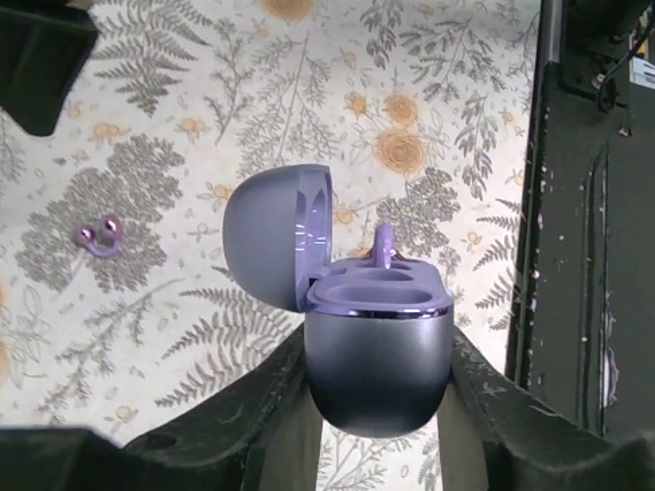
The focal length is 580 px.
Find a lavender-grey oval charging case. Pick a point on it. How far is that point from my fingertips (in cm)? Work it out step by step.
Where the fingertips would meet: at (380, 337), depth ~ 14.9 cm
Lavender-grey oval charging case: at (371, 299), depth ~ 10.2 cm
Ahead = object depth - fingertip depth = 10.2 - 14.9 = -4.7 cm
Right of the fingertips ~ -0.1 cm
Down from the fingertips ~ -1.3 cm
Total distance = sqrt(ahead**2 + right**2 + down**2) = sqrt((-4.7)**2 + (-0.1)**2 + (-1.3)**2) = 4.9 cm
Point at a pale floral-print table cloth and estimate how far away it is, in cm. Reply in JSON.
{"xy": [359, 73], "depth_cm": 48.9}
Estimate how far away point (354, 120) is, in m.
0.47
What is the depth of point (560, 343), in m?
0.44
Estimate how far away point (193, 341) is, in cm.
37.6
